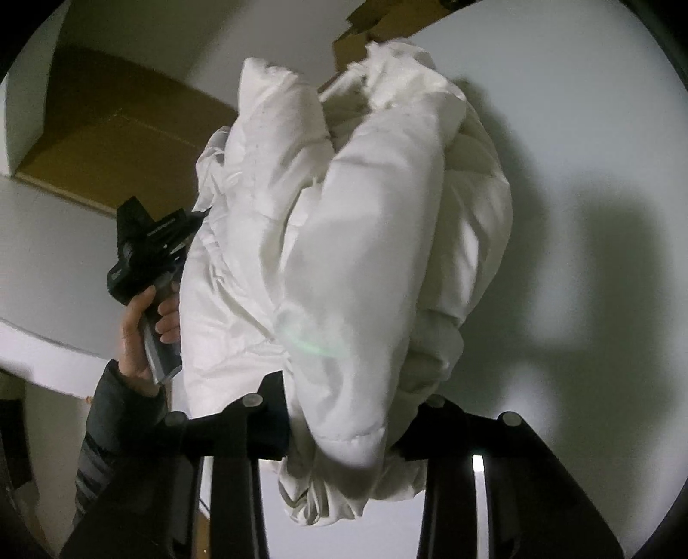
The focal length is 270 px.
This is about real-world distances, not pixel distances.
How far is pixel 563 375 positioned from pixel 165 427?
16.6 centimetres

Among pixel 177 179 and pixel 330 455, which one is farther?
pixel 177 179

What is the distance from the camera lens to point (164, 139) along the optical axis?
3.173ft

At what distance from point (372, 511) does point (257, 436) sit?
15.4 centimetres

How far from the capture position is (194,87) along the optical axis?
3.905 ft

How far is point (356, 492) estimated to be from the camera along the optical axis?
0.06 metres

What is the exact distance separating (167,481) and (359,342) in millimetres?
64

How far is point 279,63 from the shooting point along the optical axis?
3.808 feet

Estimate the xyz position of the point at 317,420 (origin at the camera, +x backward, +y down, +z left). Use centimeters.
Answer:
(-6.5, 3.7, 0.7)

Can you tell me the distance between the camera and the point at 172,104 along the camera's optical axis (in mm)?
1038

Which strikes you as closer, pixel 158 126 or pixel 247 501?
pixel 247 501

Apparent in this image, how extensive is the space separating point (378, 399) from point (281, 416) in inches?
1.33

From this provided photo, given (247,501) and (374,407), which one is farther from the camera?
(374,407)

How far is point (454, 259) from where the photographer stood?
0.08 m

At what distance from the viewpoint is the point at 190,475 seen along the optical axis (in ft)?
0.17

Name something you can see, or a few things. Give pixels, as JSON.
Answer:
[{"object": "jacket", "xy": [366, 267]}]

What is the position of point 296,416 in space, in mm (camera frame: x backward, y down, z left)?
(-73, 40, 14)

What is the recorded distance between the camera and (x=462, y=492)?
0.138 feet
